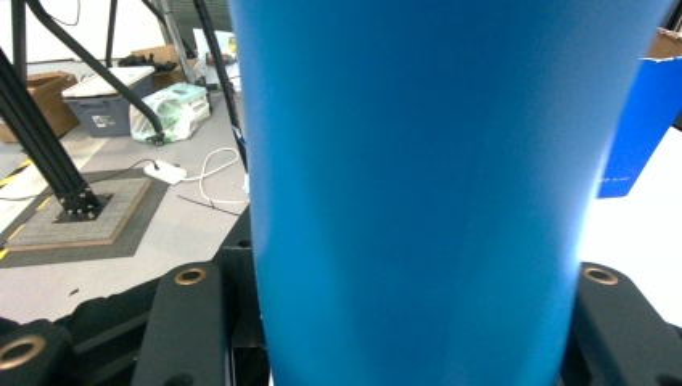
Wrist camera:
Input: Which of these is closer to the viewer: the spot at (182, 94) or the spot at (209, 209)?
Output: spot at (209, 209)
Input: Which of these is closer to the viewer: the spot at (217, 139) or the spot at (245, 322)?
Output: spot at (245, 322)
Input: Which of these is closer to the viewer: the spot at (148, 253) or the spot at (571, 316)?
Output: spot at (571, 316)
